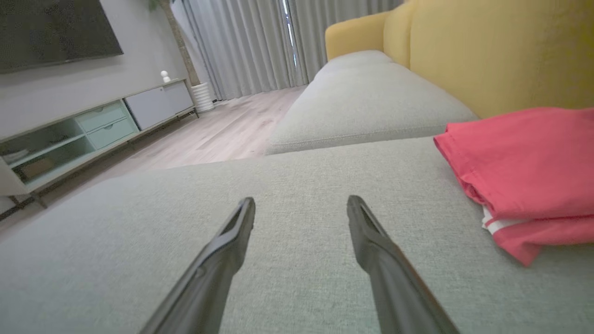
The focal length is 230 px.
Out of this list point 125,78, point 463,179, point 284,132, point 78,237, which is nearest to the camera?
point 463,179

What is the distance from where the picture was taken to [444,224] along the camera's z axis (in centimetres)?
20.3

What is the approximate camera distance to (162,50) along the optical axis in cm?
286.4

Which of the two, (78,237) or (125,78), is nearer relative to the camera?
(78,237)

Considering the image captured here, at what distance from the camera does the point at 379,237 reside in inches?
3.22

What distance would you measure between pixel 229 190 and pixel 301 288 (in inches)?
7.77

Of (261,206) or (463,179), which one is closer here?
(463,179)

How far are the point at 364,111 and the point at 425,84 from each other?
0.310 m

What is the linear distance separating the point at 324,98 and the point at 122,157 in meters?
2.149

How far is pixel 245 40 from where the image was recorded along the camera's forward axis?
131.38 inches

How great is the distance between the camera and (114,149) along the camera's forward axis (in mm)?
2203

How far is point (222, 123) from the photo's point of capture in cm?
240.2

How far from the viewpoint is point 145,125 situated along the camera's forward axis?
2.203 m

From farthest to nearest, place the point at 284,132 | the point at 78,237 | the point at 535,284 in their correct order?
1. the point at 284,132
2. the point at 78,237
3. the point at 535,284

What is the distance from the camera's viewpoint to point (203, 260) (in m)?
0.069

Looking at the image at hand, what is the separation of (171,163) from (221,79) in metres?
2.614

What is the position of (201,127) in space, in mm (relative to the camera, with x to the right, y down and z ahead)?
(-1051, -636, 2488)

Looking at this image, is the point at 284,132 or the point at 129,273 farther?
the point at 284,132

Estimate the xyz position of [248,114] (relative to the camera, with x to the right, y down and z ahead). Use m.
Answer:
(-0.535, -0.774, 2.499)

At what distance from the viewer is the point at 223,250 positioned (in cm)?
7.4

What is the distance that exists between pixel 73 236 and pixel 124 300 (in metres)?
0.208

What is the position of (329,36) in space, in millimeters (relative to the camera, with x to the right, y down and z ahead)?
(338, -1586, 2404)

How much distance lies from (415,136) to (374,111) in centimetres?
12.5
